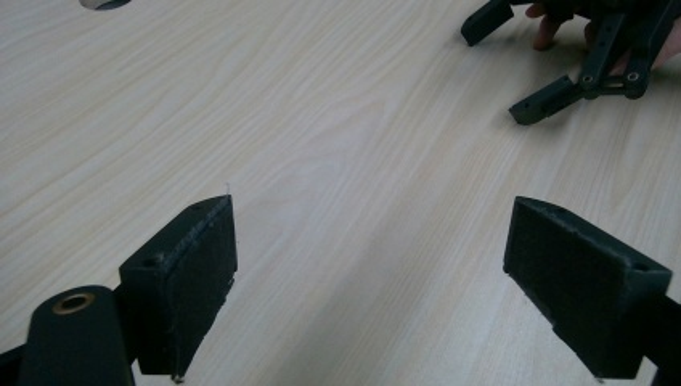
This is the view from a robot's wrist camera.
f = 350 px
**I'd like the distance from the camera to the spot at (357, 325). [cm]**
18.2

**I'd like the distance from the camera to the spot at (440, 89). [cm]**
27.5

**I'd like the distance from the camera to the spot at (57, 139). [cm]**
23.6

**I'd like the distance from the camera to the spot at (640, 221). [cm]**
22.0

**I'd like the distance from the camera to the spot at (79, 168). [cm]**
22.5

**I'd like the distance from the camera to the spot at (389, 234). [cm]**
20.9

